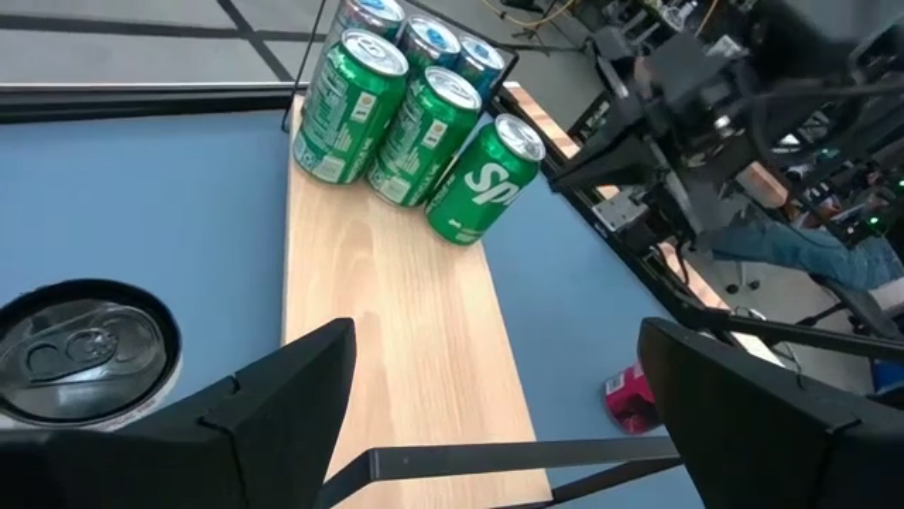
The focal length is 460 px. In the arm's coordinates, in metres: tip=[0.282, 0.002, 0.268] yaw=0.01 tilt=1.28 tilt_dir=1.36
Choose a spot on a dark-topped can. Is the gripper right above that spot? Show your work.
Dark-topped can: at (85, 352)
Where the gripper would land: below the picture
Offset right in the picture ~ -0.089 m
Offset up in the picture ~ 0.023 m
Picture right, in the arm's axes = (cos(yaw), sin(yaw)) = (cos(0.01), sin(0.01)) = (1.000, 0.010)
Picture up, in the arm's axes = (-sin(yaw), cos(yaw)) = (-0.010, 1.000)
Move = offset right * picture right + offset up * picture up = -0.089 * (1.000, 0.010) + 0.023 * (-0.010, 1.000) = (-0.089, 0.022) m
Goal = tip + move = (0.282, 0.002) + (-0.089, 0.022) = (0.193, 0.024) m
Length of the move = sqrt((-0.089)**2 + 0.022**2) = 0.092 m
Lined up (within 0.02 m)? 0.092 >= 0.02, so no
